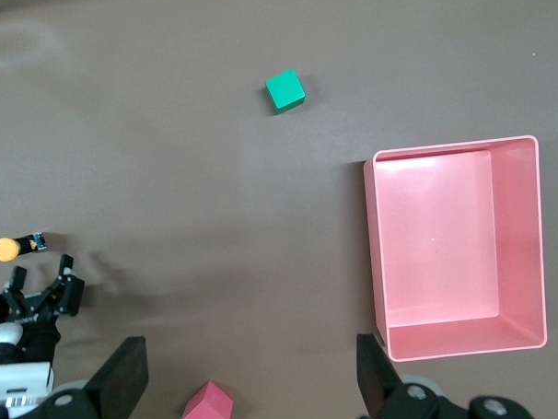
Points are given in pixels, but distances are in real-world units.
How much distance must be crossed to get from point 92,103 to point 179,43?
0.182 metres

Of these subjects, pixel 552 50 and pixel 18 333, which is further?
pixel 552 50

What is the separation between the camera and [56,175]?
2.034 feet

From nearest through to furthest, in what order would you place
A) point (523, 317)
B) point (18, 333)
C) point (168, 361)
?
1. point (18, 333)
2. point (523, 317)
3. point (168, 361)

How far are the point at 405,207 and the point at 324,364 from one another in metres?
0.318

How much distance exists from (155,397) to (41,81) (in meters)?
0.600

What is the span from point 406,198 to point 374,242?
0.346ft

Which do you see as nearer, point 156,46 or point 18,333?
point 18,333

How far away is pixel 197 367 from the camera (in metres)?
0.648

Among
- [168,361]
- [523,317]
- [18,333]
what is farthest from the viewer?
[168,361]

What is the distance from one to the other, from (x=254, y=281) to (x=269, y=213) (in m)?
0.125

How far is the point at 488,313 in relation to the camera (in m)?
0.637

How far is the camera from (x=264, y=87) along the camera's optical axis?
608mm

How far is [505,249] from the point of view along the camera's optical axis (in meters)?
0.604

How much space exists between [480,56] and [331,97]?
0.261m

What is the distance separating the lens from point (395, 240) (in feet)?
2.060

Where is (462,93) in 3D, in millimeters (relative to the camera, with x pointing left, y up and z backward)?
(-314, 198, -607)

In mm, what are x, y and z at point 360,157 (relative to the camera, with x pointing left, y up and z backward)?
(-141, 91, -617)

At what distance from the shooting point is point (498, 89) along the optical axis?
606mm

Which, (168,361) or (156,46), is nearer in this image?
(156,46)

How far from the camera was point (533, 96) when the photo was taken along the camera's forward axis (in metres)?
0.607

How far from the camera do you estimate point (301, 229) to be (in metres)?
0.628

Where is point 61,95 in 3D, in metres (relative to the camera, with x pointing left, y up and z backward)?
(0.378, 0.198, -0.609)
